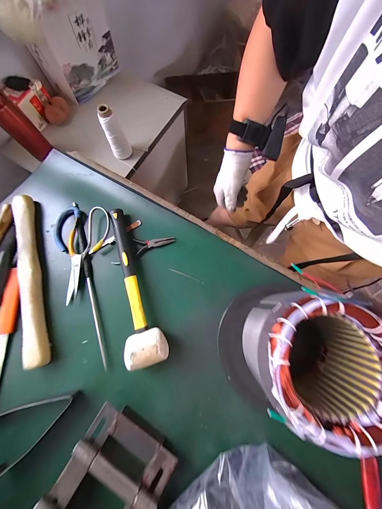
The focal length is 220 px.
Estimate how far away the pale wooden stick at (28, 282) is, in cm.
41.3
